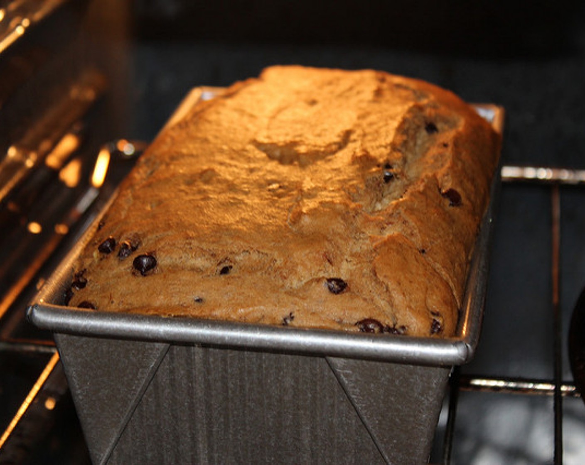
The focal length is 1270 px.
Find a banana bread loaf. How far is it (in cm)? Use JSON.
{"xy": [302, 206], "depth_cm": 40.3}
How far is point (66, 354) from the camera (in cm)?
37.4
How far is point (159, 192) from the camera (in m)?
0.42
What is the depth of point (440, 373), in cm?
36.2
